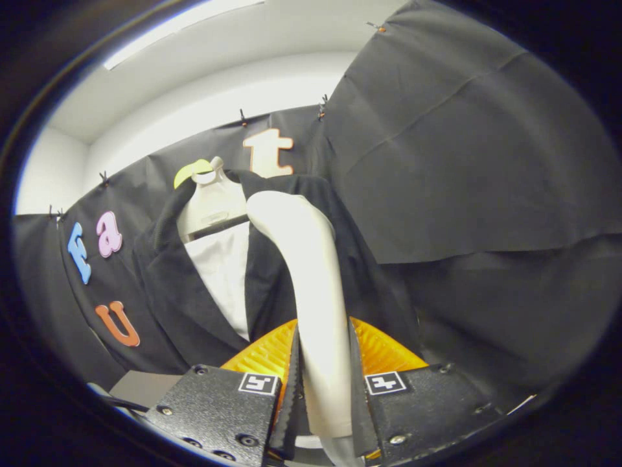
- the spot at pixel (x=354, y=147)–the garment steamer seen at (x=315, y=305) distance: 61.5 centimetres
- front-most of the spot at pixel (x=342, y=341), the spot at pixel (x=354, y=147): the spot at pixel (x=342, y=341)
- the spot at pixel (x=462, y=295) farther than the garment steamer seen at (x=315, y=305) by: 27.3 centimetres
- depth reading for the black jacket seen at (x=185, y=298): 22.3 centimetres
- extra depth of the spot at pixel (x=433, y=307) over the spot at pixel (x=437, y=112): 20.0 centimetres
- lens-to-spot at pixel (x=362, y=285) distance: 27.8 centimetres
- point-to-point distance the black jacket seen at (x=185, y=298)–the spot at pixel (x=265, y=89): 104.5 centimetres
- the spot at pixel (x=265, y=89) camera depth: 75.5 centimetres
